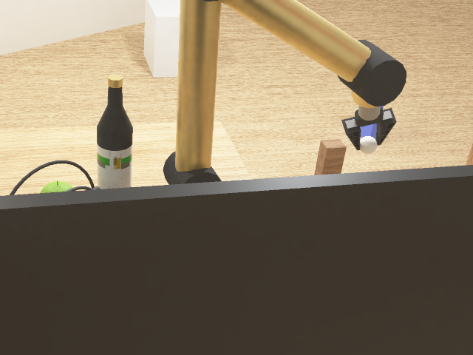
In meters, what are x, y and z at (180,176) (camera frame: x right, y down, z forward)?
(-0.114, -0.002, 1.394)

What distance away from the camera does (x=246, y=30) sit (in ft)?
15.77

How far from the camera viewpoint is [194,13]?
121.4cm

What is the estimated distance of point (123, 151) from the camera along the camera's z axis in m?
1.44

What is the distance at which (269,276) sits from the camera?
0.68 metres

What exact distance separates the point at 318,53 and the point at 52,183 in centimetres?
61.9

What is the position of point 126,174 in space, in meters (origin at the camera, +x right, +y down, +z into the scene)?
(-0.239, -0.006, 1.480)

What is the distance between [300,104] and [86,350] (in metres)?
3.28

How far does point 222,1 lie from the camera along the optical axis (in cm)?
122.4

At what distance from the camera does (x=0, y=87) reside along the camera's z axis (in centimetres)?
365.6

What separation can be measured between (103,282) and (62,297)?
0.04 m

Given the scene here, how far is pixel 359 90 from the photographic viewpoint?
1311 mm

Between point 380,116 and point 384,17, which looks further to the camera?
point 384,17

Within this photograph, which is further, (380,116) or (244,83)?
(244,83)

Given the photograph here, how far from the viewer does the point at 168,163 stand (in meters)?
1.44

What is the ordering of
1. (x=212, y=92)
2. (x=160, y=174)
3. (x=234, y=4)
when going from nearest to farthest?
(x=234, y=4) < (x=212, y=92) < (x=160, y=174)

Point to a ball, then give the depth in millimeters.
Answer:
(368,145), 1571 millimeters

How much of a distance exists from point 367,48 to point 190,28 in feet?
1.15
